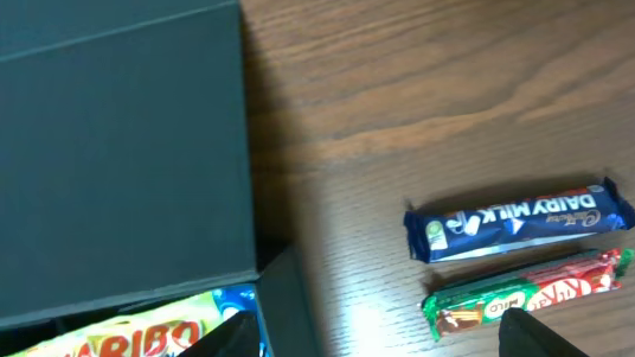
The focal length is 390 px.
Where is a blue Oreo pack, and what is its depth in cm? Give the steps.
Location: (587, 211)
Endpoints: (408, 240), (628, 203)
Apparent span = √((628 - 408)² + (240 - 203)²) = 223 px
True span ≈ 14.2 cm
Distance = focal length · true span / apparent span = 390 · 14.2 / 223 = 24.8 cm
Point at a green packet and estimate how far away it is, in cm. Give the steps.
Location: (468, 305)
Endpoints: (425, 318), (633, 259)
Apparent span = √((633 - 425)² + (318 - 259)²) = 216 px
True span ≈ 14.1 cm
Distance = focal length · true span / apparent span = 390 · 14.1 / 216 = 25.5 cm
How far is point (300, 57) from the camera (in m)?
0.258
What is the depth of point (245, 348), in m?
0.085
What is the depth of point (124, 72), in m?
0.250
